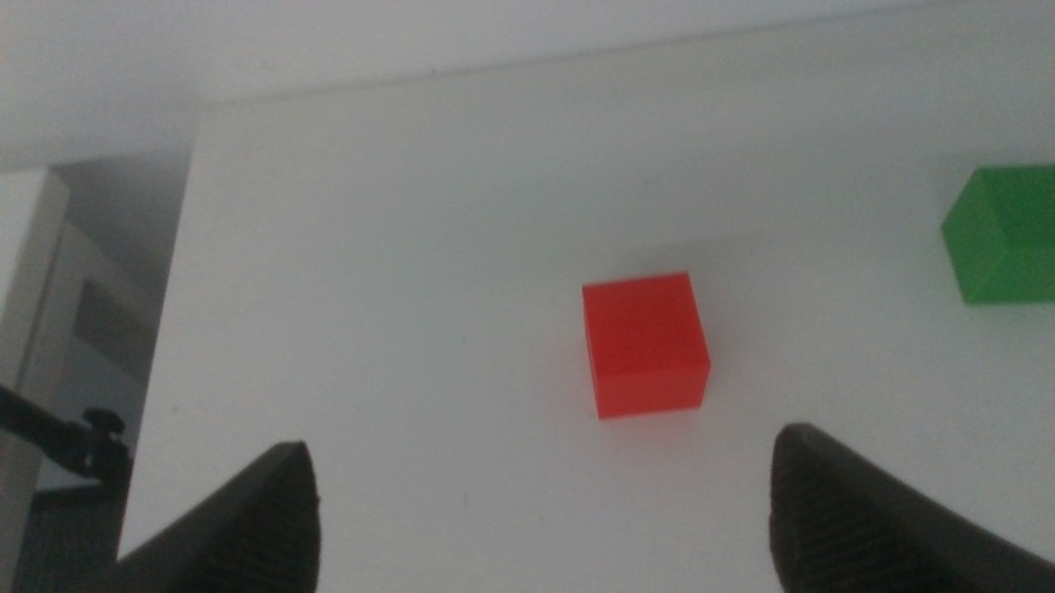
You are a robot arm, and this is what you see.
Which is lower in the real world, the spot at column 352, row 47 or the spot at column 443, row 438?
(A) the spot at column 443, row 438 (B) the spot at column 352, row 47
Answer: A
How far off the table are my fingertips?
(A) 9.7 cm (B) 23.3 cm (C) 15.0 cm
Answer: B
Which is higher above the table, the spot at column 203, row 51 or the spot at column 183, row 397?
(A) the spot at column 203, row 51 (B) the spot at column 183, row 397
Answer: A
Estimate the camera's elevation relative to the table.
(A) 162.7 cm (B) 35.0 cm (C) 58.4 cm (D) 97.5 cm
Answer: B
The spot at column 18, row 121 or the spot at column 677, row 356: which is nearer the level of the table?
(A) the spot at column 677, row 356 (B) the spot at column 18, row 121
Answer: B
